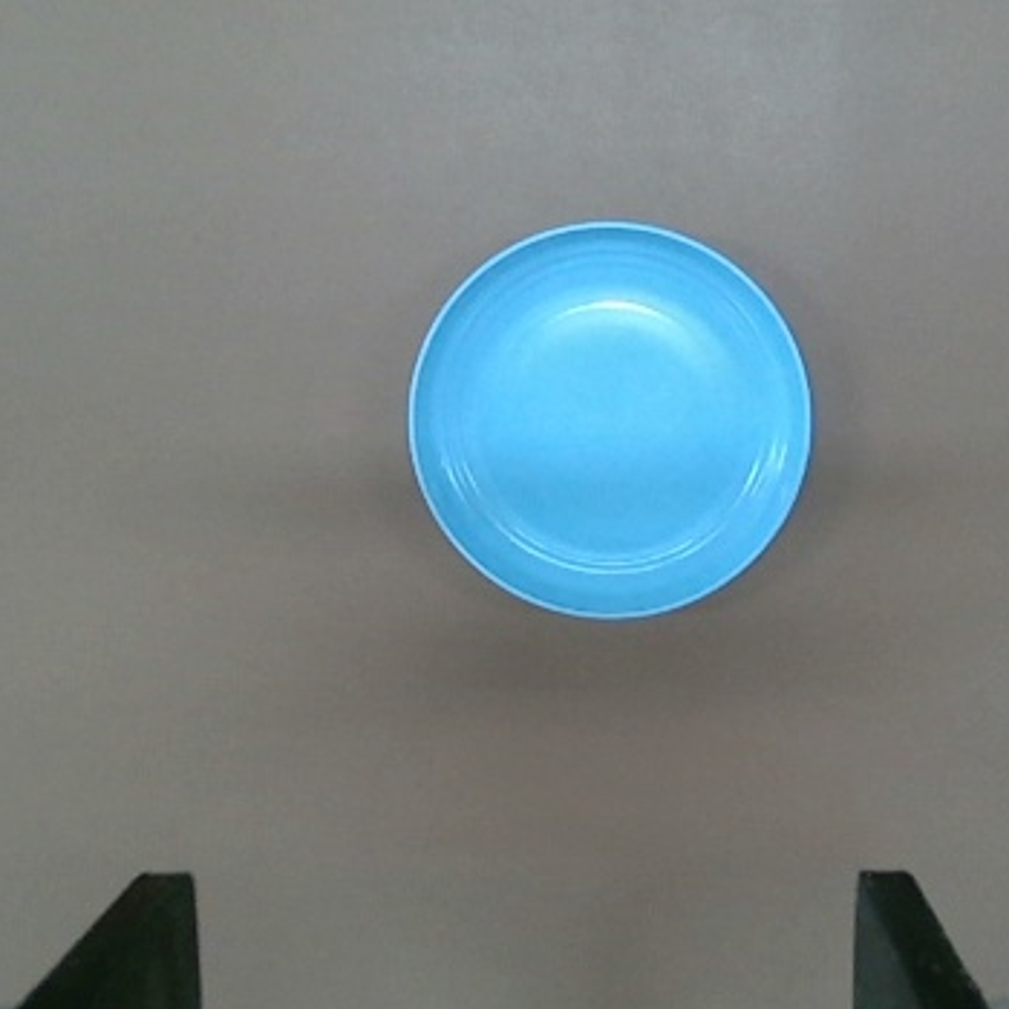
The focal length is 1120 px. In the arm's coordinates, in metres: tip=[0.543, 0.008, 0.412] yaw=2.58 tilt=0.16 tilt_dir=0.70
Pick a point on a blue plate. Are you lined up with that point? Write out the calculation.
Blue plate: pixel (606, 381)
Where the gripper would land: (617, 403)
Gap right in the picture ~ -0.006 m
Gap up in the picture ~ 0.011 m
Picture right, in the arm's axes = (cos(yaw), sin(yaw)) = (cos(2.58), sin(2.58)) = (-0.846, 0.533)
Picture up, in the arm's axes = (-sin(yaw), cos(yaw)) = (-0.533, -0.846)
Move = gap right * picture right + gap up * picture up = -0.006 * (-0.846, 0.533) + 0.011 * (-0.533, -0.846) = (-0.001, -0.013) m
Target = tip + move = (0.543, 0.008) + (-0.001, -0.013) = (0.542, -0.005) m
Length of the move = sqrt((-0.001)**2 + (-0.013)**2) = 0.013 m
Lined up (within 0.02 m)? 0.013 < 0.02, so yes
